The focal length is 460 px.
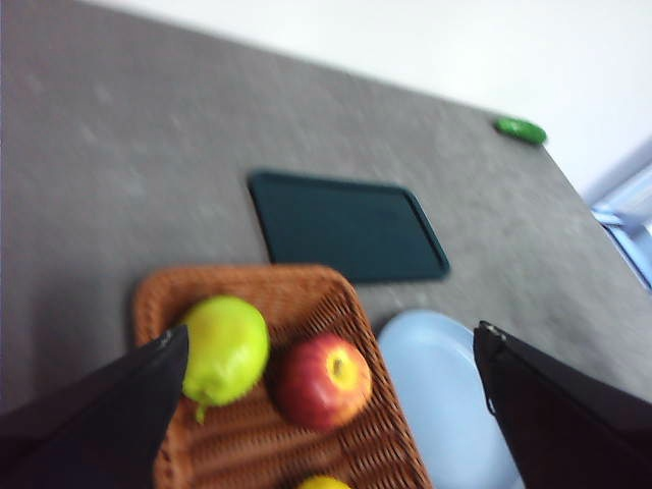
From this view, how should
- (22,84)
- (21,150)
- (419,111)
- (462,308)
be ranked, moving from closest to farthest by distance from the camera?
(21,150) → (22,84) → (462,308) → (419,111)

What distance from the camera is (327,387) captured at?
0.346 m

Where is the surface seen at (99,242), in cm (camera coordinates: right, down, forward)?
(-20.8, -0.2, 41.4)

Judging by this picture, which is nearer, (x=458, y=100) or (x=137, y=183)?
(x=137, y=183)

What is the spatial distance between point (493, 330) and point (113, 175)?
1.442ft

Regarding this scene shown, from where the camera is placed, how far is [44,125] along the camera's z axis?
45.9 cm

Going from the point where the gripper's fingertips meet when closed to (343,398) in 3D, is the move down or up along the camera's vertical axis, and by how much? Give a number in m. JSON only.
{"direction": "down", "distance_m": 0.089}

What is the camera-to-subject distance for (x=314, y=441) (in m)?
0.389

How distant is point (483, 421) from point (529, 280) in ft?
0.986

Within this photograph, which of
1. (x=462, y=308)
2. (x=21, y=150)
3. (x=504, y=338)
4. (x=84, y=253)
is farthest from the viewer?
(x=462, y=308)

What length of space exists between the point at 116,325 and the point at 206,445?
0.399ft

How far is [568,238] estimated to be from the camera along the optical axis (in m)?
0.899

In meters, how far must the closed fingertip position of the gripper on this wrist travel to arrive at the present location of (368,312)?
0.397

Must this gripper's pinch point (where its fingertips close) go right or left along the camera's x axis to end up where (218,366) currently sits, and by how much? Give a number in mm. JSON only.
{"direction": "left", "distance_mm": 78}

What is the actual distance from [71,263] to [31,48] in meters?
0.286

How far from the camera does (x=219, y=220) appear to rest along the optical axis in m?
0.497

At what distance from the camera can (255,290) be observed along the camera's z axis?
403mm

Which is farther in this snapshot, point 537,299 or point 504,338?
point 537,299

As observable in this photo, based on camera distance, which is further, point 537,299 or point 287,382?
point 537,299

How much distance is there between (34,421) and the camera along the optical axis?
0.080 metres

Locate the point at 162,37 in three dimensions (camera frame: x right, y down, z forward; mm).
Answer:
(-236, -288, 642)

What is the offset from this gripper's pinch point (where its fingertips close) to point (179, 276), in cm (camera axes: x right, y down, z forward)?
(-11.9, -0.3, 22.6)

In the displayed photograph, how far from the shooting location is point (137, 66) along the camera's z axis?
0.580 metres

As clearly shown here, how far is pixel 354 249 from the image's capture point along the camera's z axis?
0.571 m

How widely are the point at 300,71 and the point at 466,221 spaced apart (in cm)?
37.1

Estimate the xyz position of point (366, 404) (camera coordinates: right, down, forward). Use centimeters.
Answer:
(2.8, 13.7, 39.7)

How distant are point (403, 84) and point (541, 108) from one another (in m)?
0.391
